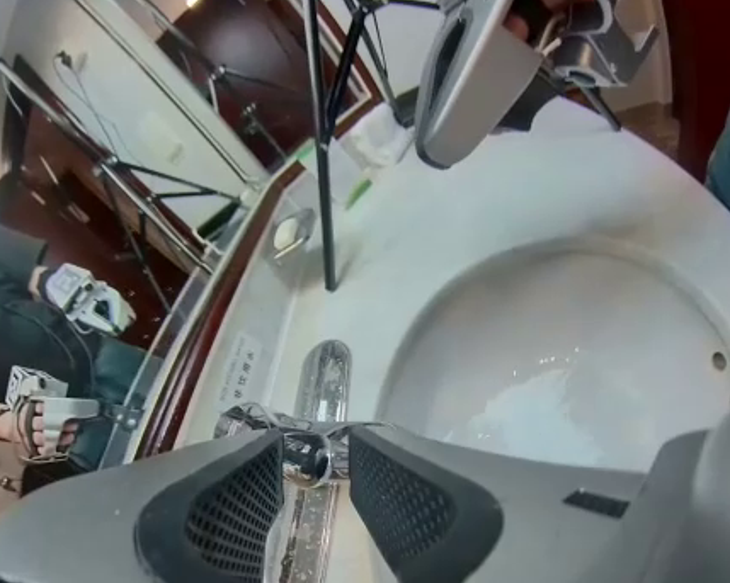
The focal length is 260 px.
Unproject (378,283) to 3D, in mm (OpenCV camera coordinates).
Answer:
(18, -11, 345)

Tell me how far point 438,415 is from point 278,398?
0.622ft

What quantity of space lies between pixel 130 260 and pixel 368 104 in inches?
32.02

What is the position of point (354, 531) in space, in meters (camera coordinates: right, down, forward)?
(0.000, 0.198, 0.164)

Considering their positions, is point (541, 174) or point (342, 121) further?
point (342, 121)

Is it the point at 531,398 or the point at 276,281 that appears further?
the point at 276,281

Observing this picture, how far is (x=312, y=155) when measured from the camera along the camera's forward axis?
472mm

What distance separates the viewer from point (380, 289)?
0.336 meters

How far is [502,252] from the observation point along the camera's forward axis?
28.6cm

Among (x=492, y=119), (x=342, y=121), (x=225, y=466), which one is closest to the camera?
(x=225, y=466)

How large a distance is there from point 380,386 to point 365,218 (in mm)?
317

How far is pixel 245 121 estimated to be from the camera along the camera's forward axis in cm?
61.2

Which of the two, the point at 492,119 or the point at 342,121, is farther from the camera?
the point at 342,121

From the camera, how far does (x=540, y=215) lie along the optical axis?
11.46 inches

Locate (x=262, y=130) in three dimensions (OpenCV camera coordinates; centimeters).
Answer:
(-28.0, -47.8, 63.7)

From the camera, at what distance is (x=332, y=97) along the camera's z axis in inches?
10.84

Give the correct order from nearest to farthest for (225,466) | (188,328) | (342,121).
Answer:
(225,466) < (188,328) < (342,121)

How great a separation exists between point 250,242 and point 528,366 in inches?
14.87

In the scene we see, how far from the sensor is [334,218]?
523 millimetres

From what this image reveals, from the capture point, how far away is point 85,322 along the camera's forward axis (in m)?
0.314

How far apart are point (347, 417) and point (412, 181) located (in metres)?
0.423

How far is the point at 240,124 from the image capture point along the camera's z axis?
2.016 ft

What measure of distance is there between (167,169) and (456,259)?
0.894 m
